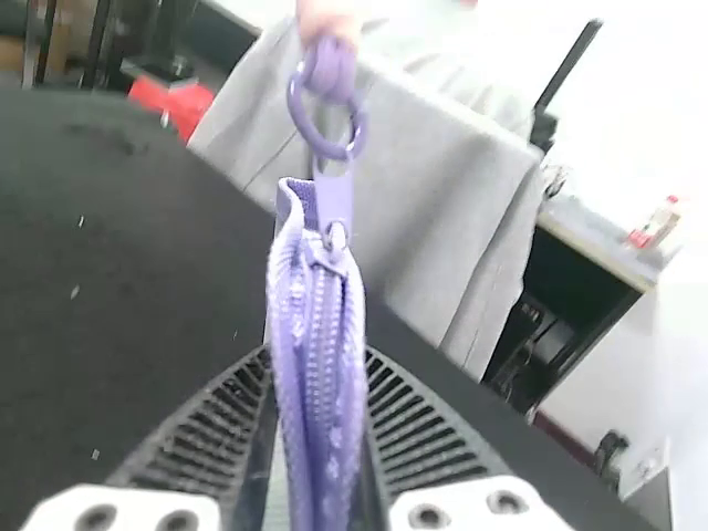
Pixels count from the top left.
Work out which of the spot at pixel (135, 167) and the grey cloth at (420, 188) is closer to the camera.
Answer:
The spot at pixel (135, 167).
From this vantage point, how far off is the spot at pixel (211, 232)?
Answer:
0.561 m.
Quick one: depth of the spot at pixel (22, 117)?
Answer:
0.570 m.
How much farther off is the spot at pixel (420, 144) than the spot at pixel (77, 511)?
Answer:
0.645 m.
